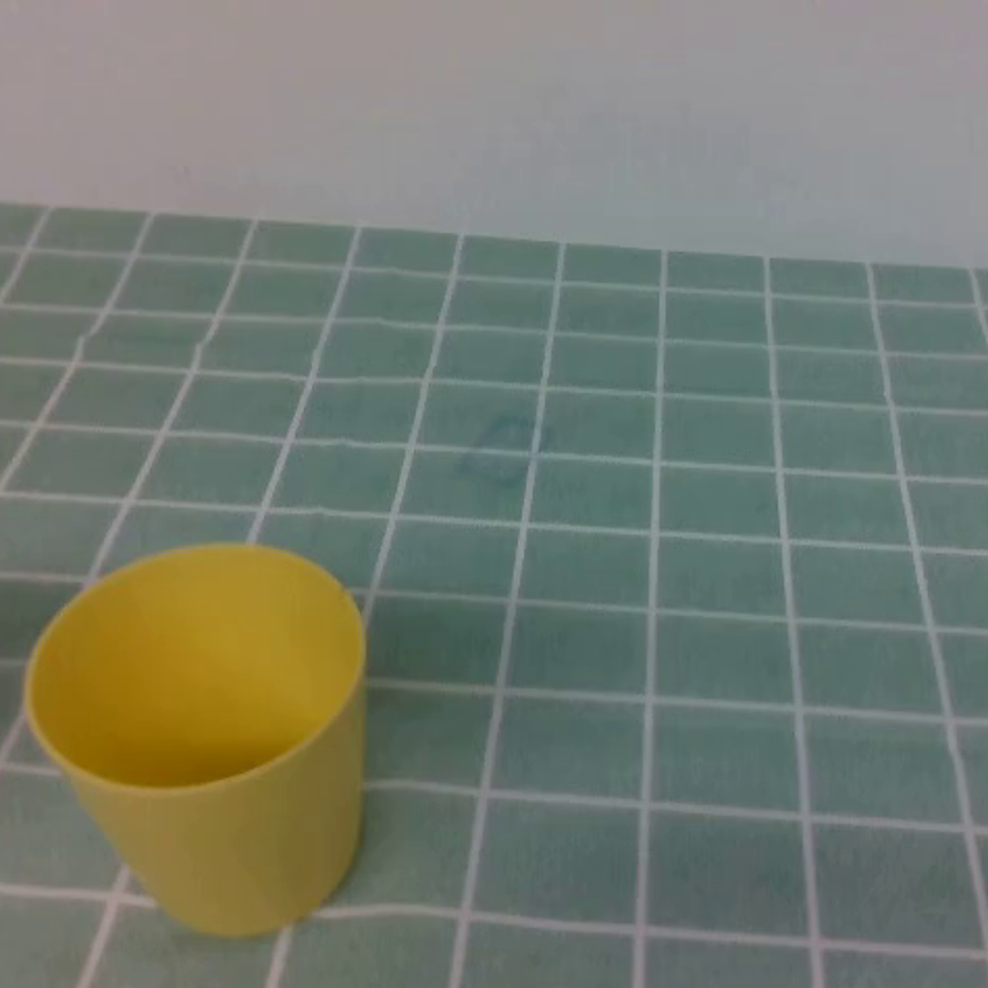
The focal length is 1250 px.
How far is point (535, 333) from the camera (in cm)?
55.8
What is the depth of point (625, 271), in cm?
59.9
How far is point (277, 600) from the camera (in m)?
0.336
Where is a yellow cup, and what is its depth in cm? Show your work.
Position in the image: (194, 687)
Opposite edges: (194, 548), (194, 926)
Size in pixels = 926 - 548 = 378 px
True size ~ 9.9 cm
Distance from the camera = focal length * true size / size in pixels = 1250 * 9.9 / 378 = 32.7 cm
